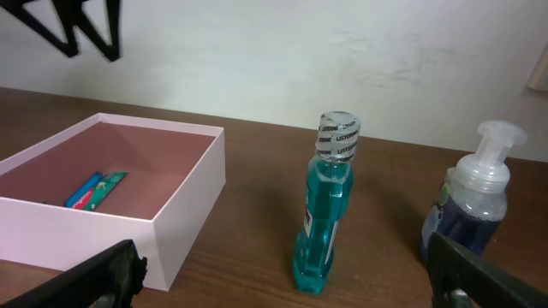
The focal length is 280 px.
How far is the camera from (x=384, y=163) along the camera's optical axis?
1.693 feet

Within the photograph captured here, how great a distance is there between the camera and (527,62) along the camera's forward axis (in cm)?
48.5

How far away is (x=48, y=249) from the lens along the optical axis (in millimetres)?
251

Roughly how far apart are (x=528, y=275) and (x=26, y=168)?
571 millimetres

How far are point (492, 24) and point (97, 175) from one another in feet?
2.227

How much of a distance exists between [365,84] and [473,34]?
0.639 ft

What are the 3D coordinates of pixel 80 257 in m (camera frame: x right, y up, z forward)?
(-0.175, -0.096, 0.253)

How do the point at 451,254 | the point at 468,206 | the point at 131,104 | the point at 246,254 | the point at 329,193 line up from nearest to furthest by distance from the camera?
the point at 451,254, the point at 329,193, the point at 468,206, the point at 246,254, the point at 131,104

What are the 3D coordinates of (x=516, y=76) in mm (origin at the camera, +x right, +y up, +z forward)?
(445, 139, 499)

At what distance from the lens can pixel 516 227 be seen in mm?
382

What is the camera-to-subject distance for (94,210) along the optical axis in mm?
353

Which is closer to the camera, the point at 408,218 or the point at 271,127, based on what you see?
the point at 408,218

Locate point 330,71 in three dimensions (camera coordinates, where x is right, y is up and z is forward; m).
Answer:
(0.119, 0.166, 0.564)

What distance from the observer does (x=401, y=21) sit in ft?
1.629

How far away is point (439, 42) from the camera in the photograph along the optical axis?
499mm

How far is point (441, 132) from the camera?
57.4 cm

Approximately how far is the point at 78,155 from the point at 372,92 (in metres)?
0.520

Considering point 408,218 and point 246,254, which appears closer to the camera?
point 246,254

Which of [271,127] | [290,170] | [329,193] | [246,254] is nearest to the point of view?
[329,193]

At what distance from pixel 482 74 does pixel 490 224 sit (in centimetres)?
38.4

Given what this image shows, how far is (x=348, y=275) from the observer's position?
0.975 ft

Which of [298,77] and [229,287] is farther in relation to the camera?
[298,77]

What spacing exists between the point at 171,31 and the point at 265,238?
19.33 inches
